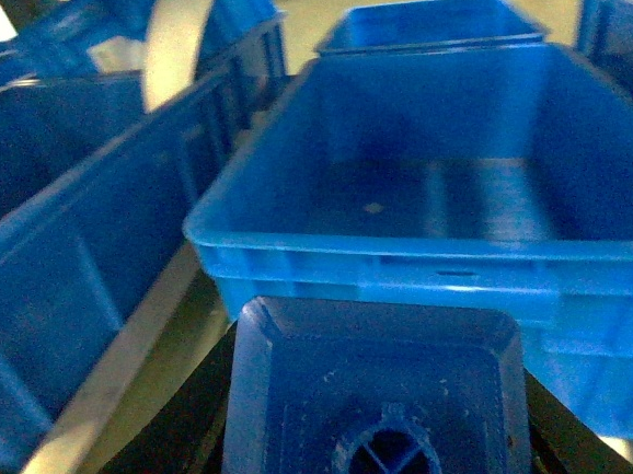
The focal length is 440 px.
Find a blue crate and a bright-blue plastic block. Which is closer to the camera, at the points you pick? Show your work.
Blue crate: at (494, 173), depth ≈ 59.5 cm
Bright-blue plastic block: at (346, 386), depth ≈ 6.2 cm
Depths: 6.2 < 59.5
Closer to the camera: bright-blue plastic block
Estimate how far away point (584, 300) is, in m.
0.234
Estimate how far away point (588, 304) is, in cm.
23.5
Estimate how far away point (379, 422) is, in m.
0.060
